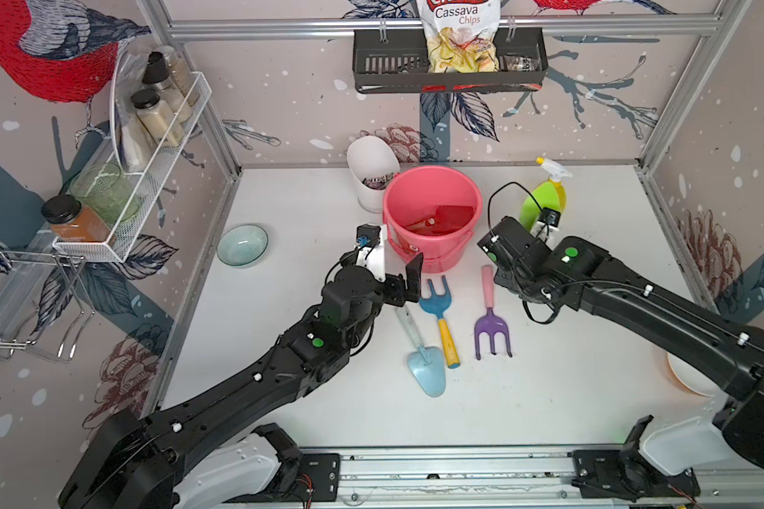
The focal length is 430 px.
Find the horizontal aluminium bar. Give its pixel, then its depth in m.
(609, 27), 0.984 m
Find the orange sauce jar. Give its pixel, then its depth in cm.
(84, 225), 62.3 cm
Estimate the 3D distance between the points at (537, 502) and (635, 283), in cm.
47.1
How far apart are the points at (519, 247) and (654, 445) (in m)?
0.342
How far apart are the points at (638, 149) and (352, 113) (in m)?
0.818
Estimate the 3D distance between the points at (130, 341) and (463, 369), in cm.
65.7
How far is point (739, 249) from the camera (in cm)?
93.7
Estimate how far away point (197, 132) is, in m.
1.119
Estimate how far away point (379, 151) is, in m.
1.068
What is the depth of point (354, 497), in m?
0.730
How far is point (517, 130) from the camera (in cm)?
122.3
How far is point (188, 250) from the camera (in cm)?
107.8
